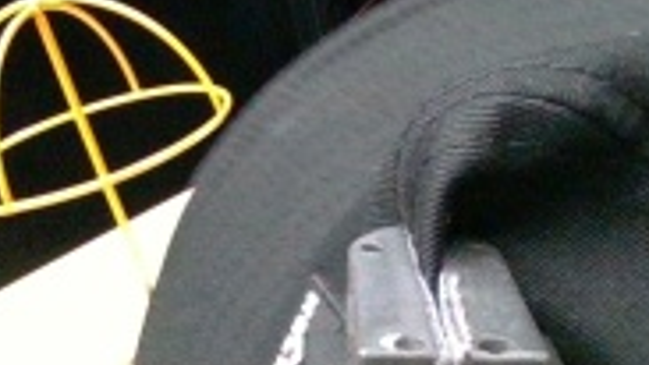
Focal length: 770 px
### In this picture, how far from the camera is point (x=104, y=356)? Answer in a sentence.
The camera sees point (x=104, y=356) at a depth of 55.6 cm.

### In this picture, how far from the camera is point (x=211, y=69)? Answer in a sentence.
The camera sees point (x=211, y=69) at a depth of 161.1 cm.

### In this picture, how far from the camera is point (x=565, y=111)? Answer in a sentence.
The camera sees point (x=565, y=111) at a depth of 10.3 cm.

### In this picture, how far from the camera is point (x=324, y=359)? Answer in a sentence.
The camera sees point (x=324, y=359) at a depth of 8.9 cm.

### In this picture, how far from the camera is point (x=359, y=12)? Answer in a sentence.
The camera sees point (x=359, y=12) at a depth of 170.9 cm.

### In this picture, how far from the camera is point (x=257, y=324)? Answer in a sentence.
The camera sees point (x=257, y=324) at a depth of 12.5 cm.

